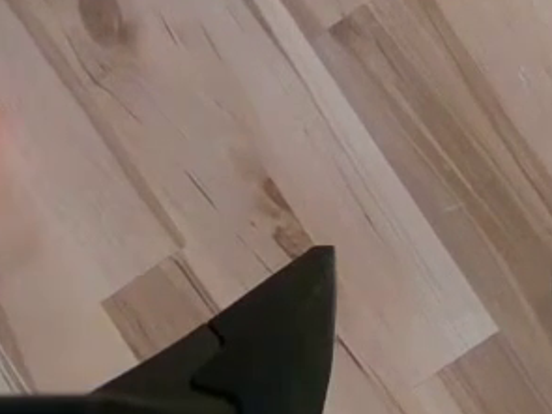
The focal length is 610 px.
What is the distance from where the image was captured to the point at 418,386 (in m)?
0.252

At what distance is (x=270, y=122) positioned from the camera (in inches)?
10.19

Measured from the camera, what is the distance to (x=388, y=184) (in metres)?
0.251

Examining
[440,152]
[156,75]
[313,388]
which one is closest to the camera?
[313,388]

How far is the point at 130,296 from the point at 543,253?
0.174m

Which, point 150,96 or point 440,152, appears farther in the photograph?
point 150,96

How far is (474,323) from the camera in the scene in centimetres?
24.7

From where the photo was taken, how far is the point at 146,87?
0.879 ft

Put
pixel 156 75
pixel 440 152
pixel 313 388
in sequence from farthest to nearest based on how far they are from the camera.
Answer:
pixel 156 75
pixel 440 152
pixel 313 388

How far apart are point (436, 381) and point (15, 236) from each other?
187mm

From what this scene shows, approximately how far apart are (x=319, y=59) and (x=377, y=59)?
24mm

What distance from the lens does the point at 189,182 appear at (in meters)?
0.266

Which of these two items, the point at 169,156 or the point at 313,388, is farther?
the point at 169,156

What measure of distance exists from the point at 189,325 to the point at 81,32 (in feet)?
0.431

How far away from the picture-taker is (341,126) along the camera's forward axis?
0.253 meters

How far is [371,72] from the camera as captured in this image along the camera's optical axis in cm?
25.0

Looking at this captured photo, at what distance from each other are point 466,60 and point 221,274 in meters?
0.136

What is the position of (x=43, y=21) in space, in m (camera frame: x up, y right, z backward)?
(0.079, -0.096, -0.275)

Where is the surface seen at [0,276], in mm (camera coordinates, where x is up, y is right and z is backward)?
(-28, -112, -282)

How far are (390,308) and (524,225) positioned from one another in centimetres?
6.6

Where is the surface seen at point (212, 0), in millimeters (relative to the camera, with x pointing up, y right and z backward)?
(87, -26, -261)

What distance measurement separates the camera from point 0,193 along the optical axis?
0.922ft
